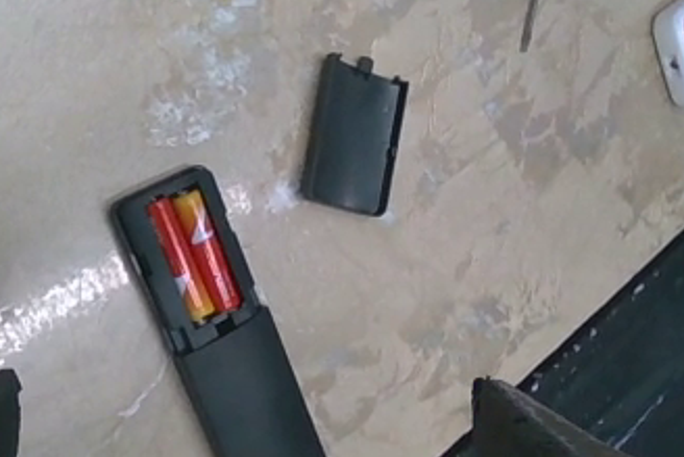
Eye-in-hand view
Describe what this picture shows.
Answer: A dark remote lies face down on a mottled beige surface with two red and yellow batteries in its exposed compartment and a detached cover nearby.
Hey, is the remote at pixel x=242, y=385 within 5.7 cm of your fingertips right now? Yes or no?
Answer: no
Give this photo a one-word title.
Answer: Batteries
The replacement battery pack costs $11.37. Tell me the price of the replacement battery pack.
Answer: $11.37
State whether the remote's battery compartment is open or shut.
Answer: The battery compartment is open.
